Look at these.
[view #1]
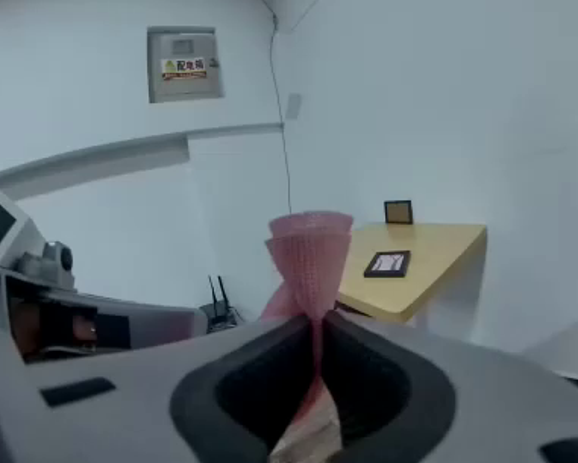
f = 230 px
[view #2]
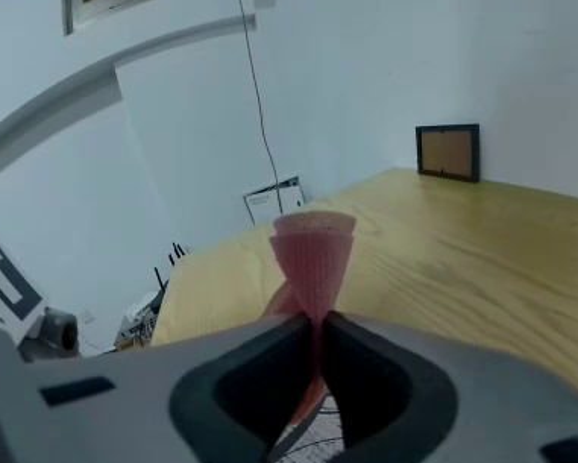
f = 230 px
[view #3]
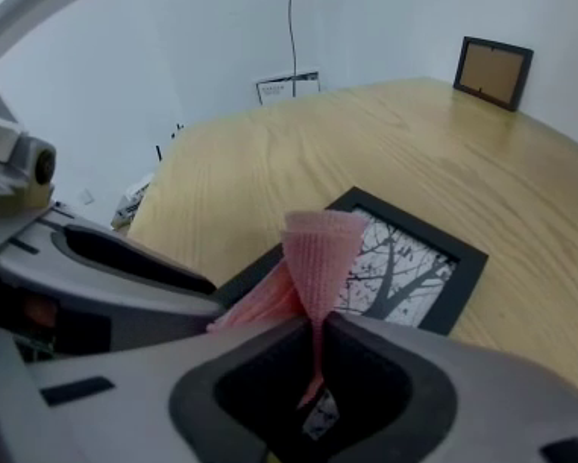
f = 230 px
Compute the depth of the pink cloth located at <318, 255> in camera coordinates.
10.6 centimeters
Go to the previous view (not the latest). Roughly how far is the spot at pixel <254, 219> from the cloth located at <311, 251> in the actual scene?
105.0 centimeters
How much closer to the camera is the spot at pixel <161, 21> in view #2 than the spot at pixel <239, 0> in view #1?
55.0 centimeters
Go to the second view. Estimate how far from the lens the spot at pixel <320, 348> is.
10.6 centimeters
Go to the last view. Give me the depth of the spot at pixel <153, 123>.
94.6 centimeters
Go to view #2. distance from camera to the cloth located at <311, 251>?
10.9 centimeters
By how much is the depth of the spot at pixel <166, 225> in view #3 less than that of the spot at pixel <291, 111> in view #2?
76.1 centimeters
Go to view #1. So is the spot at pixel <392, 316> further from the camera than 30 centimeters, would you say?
Yes
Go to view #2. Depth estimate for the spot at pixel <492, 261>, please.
19.3 centimeters
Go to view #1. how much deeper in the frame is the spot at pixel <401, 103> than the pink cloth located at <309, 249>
70.8 centimeters
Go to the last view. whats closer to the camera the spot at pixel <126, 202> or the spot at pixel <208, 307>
The spot at pixel <208, 307>
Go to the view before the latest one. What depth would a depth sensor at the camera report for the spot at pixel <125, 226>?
104.4 centimeters
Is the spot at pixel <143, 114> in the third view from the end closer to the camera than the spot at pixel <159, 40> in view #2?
No
